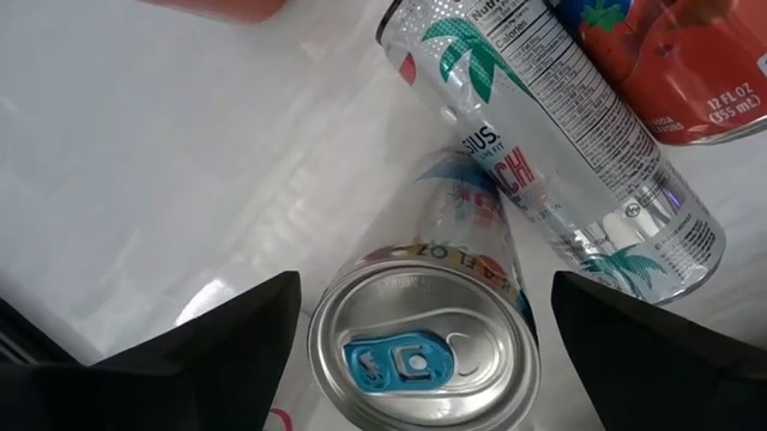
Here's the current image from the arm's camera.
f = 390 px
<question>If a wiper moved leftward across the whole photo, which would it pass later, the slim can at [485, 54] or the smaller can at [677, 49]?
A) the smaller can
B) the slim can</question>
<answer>B</answer>
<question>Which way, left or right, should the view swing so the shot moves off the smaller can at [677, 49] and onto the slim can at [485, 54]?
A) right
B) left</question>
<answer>B</answer>
